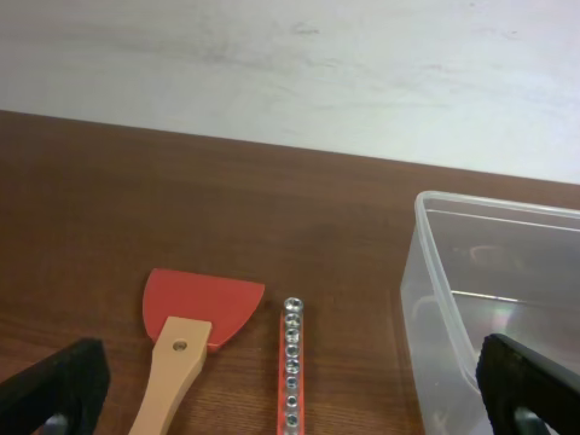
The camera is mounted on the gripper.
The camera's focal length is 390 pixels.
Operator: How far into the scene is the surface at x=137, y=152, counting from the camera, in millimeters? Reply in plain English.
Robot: Relative to the camera, the surface at x=137, y=152 sits at a depth of 552 millimeters.
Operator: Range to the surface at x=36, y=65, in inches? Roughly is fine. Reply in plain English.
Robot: The depth of the surface at x=36, y=65 is 23 inches.
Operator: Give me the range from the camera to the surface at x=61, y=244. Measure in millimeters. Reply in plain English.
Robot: The camera is separated from the surface at x=61, y=244 by 375 millimeters.
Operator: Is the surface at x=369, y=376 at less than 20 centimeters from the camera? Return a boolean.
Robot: false
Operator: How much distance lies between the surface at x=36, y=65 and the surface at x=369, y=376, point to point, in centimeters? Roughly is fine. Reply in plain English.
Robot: The surface at x=36, y=65 and the surface at x=369, y=376 sit about 64 centimeters from each other.
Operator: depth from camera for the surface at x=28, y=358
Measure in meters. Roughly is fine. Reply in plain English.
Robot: From the viewpoint of this photo, the surface at x=28, y=358 is 0.27 meters away.
